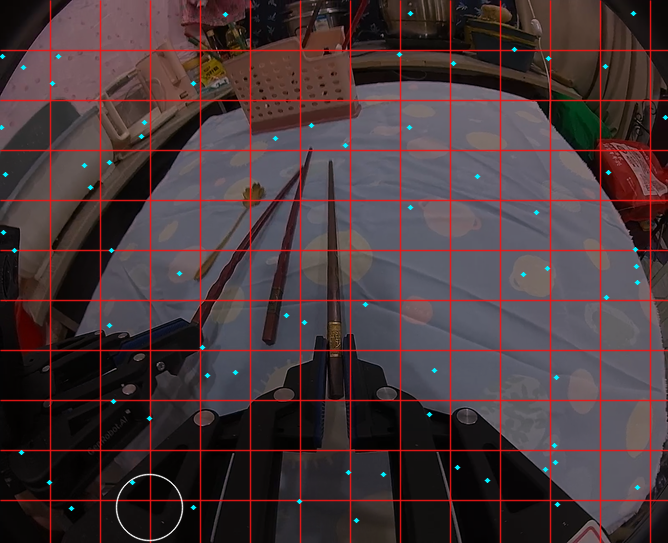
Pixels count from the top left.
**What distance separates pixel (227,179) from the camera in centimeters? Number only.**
30.0

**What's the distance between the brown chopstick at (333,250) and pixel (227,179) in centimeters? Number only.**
21.4

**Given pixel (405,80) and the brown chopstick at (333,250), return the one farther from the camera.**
pixel (405,80)

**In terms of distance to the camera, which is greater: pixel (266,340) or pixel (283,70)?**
pixel (283,70)

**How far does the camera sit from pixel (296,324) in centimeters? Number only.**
16.7

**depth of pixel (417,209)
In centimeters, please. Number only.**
19.8

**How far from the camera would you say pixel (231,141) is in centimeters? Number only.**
38.3

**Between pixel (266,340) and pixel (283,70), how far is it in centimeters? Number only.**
34.9

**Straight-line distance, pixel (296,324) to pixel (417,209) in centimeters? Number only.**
13.0

